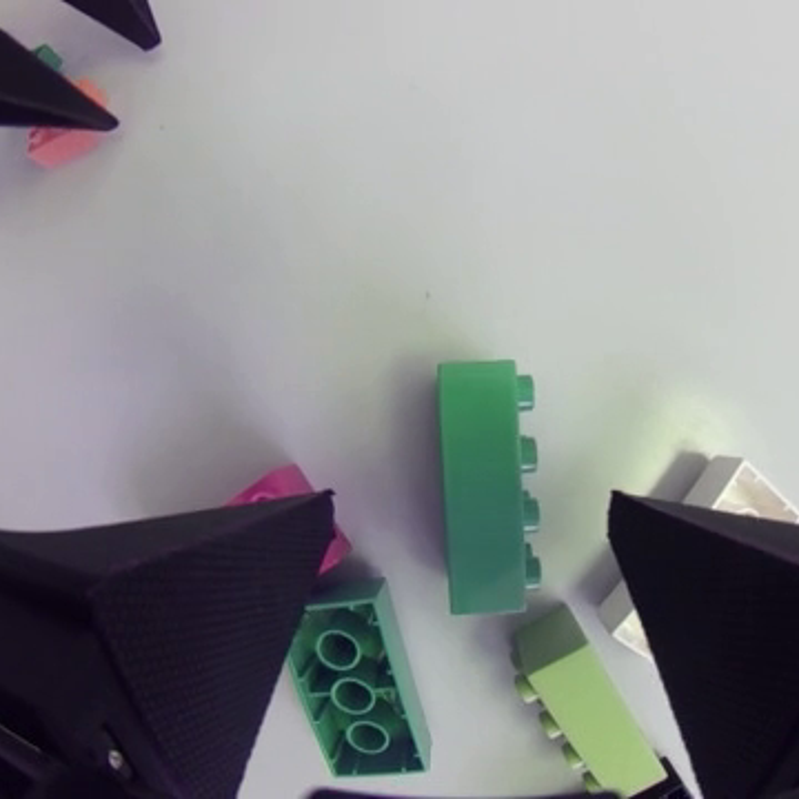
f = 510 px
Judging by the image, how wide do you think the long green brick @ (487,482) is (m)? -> 0.019m wide.
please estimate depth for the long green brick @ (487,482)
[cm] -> Somewhere near 11.8cm.
